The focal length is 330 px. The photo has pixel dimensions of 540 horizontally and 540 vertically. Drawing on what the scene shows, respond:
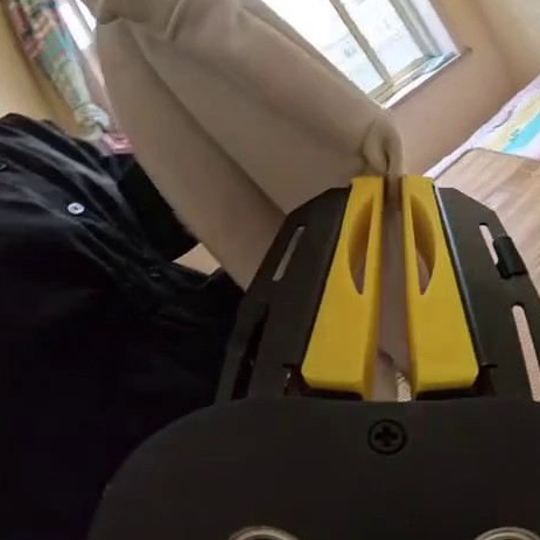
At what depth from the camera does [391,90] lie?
179.1cm

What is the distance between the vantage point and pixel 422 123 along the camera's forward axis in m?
1.717

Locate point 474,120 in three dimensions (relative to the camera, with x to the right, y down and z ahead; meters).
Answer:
(1.300, -0.941, 1.663)

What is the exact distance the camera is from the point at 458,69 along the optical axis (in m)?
1.543

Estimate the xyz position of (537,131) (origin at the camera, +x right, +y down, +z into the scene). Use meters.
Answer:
(1.078, -0.531, 0.934)

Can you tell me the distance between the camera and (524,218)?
75.0 cm

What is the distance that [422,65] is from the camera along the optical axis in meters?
1.704

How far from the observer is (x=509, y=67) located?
1.475m

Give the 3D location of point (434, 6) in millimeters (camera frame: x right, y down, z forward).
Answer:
(930, -1625, 1386)

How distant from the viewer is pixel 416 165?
1.818 meters

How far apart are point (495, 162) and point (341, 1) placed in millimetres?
1575

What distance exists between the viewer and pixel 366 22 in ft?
5.582

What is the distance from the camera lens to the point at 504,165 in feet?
3.171
